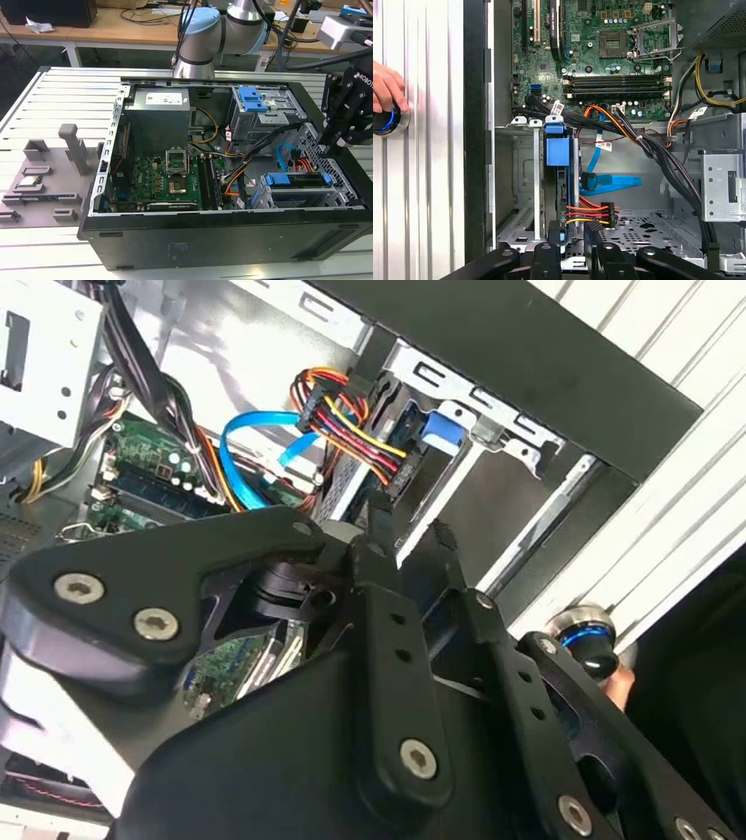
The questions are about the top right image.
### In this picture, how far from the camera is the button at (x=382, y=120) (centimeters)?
The depth is 37.1cm.

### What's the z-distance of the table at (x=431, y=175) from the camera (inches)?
The camera is 15.8in from the table at (x=431, y=175).

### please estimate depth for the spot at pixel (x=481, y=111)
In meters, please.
Maybe 0.212m.

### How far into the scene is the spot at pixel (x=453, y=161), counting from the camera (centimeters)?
Depth: 40.0cm.

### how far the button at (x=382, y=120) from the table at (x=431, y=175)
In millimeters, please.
Straight line: 116mm.

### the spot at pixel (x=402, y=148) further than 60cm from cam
no

